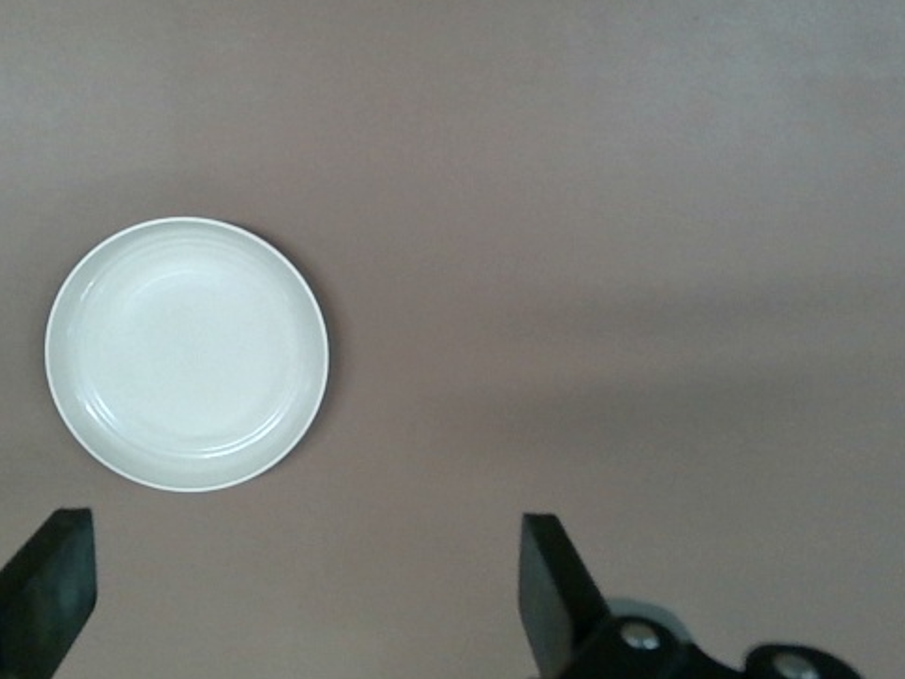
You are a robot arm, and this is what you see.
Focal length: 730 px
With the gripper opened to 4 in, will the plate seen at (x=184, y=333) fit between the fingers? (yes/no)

no

